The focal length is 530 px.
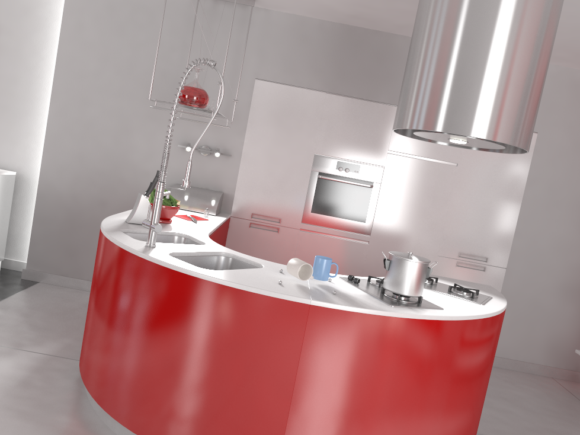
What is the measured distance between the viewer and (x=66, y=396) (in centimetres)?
272

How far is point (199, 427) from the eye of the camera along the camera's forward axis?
2.19 meters

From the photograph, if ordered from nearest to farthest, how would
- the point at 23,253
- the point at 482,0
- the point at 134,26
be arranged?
the point at 482,0, the point at 134,26, the point at 23,253

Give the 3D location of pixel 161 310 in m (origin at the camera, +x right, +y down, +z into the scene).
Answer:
(-0.55, 0.40, 2.26)

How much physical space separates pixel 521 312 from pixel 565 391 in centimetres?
69

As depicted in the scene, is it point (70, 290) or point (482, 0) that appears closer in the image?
point (482, 0)

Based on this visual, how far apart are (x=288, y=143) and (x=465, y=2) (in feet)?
7.54

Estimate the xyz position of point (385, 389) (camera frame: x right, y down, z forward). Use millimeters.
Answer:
(398, 714, 2186)

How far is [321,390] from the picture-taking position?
213 centimetres

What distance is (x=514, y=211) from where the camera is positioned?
4.46 m

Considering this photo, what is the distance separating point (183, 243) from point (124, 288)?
674mm

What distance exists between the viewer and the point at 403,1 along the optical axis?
3.52 m

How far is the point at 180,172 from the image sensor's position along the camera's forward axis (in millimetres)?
4424

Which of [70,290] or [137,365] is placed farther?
[70,290]

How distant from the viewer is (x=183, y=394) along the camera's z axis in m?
2.21

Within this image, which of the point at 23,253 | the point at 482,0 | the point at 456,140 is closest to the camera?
the point at 482,0

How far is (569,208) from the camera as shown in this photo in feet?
14.6

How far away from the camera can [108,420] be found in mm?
2513

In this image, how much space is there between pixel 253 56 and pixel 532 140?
7.99 ft

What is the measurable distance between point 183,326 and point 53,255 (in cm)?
279

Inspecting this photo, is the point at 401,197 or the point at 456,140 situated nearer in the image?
the point at 456,140

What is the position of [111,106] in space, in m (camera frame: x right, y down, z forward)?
(-1.49, -0.92, 4.37)

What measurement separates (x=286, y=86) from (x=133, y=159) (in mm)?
1424
